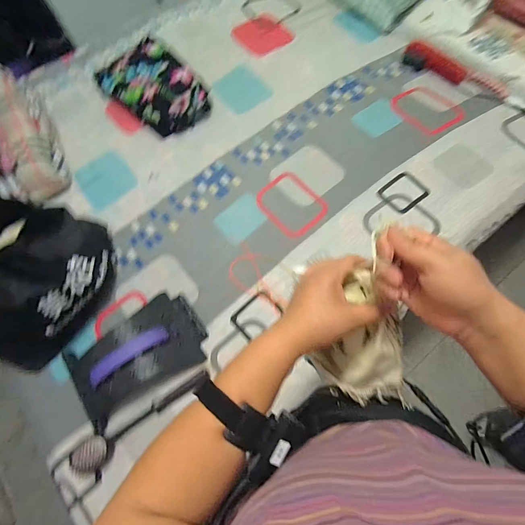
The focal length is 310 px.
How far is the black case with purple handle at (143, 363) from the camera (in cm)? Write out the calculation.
Opposite edges: (78, 396), (201, 321)
True size ≈ 36.6 cm
Size in pixels = √((201 - 78)² + (396 - 321)²) = 144 px
Distance from the camera = focal length × true size / size in pixels = 310 × 36.6 / 144 = 78.8 cm
